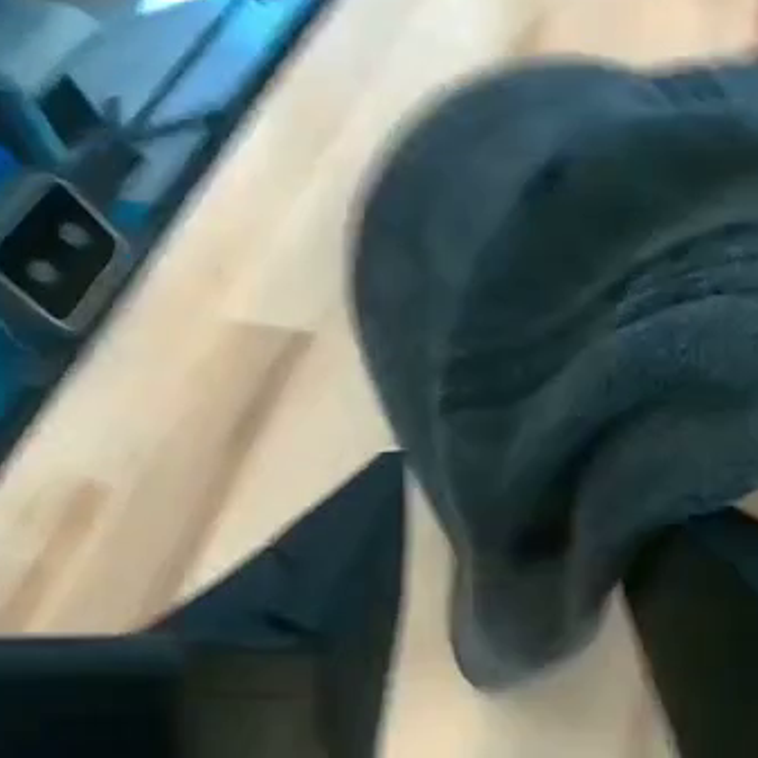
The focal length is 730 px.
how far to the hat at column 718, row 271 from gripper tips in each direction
20 mm to the right; 35 mm up; 15 mm back
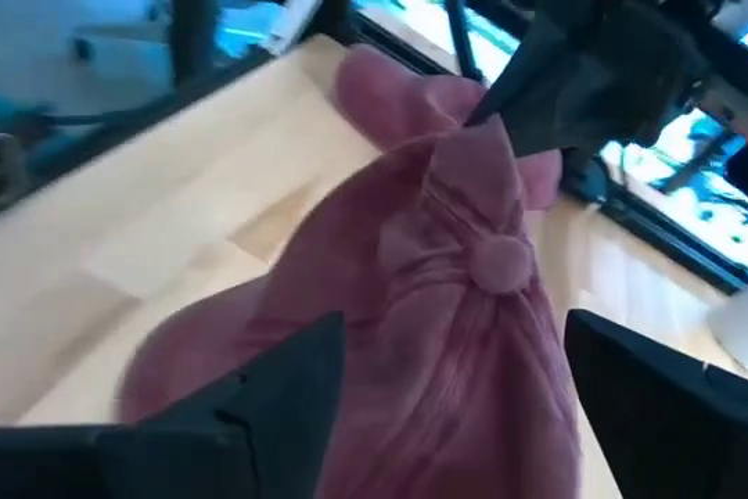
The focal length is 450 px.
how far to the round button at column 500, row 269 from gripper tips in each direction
12 mm to the right; 6 mm up; 21 mm forward
